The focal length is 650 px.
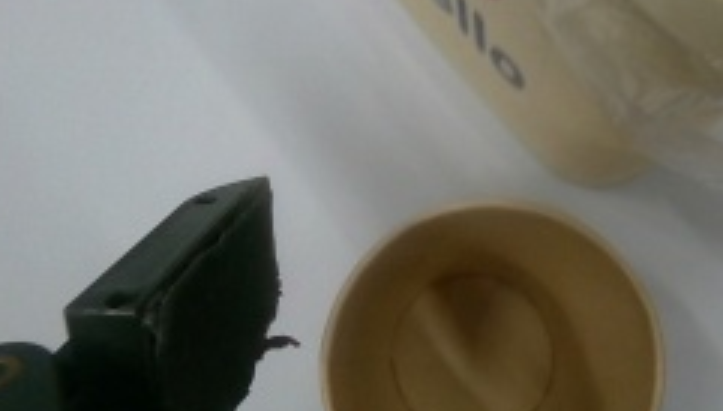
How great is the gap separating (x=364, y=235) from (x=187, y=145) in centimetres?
7.2

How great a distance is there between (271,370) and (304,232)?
0.155 feet

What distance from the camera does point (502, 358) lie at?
0.706ft

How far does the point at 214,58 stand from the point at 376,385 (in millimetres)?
134

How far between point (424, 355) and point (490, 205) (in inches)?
3.38

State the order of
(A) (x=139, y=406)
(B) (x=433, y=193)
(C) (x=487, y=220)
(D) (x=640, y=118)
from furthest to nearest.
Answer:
1. (B) (x=433, y=193)
2. (C) (x=487, y=220)
3. (D) (x=640, y=118)
4. (A) (x=139, y=406)

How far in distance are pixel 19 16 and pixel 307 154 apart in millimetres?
122

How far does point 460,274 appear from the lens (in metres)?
0.219

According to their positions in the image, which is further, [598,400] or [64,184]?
[64,184]

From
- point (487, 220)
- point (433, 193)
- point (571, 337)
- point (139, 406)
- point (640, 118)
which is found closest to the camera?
point (139, 406)

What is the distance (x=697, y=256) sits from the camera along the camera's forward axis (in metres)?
0.217

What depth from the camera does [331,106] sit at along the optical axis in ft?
0.793

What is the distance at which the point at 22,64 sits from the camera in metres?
0.257

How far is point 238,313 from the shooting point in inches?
3.39

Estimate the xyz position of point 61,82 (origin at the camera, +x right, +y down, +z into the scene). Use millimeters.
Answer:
(-108, -45, 254)

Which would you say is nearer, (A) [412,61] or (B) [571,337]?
(B) [571,337]

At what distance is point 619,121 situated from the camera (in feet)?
0.430

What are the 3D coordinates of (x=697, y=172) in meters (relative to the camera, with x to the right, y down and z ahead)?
(0.074, -0.007, 0.135)

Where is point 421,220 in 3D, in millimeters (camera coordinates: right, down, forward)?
(14, 3, 149)

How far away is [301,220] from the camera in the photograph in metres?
0.234

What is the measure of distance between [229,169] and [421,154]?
0.069 meters

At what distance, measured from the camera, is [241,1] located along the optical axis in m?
0.254

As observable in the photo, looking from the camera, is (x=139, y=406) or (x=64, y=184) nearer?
(x=139, y=406)
